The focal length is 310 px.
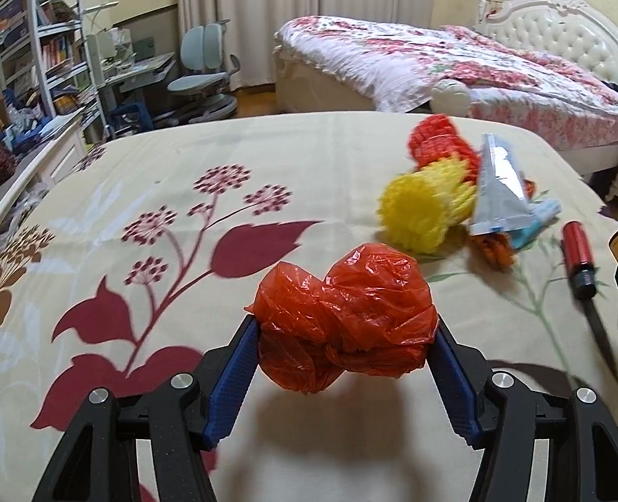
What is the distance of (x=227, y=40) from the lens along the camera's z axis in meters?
2.149

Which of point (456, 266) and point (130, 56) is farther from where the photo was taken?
point (130, 56)

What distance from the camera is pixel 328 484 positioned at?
4.16 inches

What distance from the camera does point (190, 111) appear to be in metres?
2.203

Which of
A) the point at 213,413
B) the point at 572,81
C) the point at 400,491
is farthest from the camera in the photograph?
the point at 572,81

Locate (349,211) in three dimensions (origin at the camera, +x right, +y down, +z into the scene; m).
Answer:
(0.031, -0.031, 0.235)

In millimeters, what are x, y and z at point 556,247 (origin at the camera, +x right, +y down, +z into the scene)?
(202, -2, 191)

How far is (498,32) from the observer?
183.1 centimetres

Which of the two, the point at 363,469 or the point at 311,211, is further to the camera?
the point at 311,211

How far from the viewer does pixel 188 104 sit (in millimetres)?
2263

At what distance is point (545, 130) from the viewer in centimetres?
70.8

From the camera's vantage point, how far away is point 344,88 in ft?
2.820

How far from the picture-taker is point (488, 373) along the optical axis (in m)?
0.071

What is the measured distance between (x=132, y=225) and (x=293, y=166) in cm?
16.5

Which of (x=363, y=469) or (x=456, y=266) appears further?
(x=456, y=266)

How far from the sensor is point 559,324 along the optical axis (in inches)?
5.67

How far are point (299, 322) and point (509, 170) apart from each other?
0.595ft

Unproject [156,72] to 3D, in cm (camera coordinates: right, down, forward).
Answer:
(-104.4, -115.6, 158.8)

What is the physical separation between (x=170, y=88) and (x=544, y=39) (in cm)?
292.1

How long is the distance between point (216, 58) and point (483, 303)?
249.2 centimetres

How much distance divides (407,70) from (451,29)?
2.006 meters

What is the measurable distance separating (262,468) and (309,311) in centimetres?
8.3

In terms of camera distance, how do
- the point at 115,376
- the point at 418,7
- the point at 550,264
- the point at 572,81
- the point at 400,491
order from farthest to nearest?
1. the point at 418,7
2. the point at 572,81
3. the point at 550,264
4. the point at 115,376
5. the point at 400,491
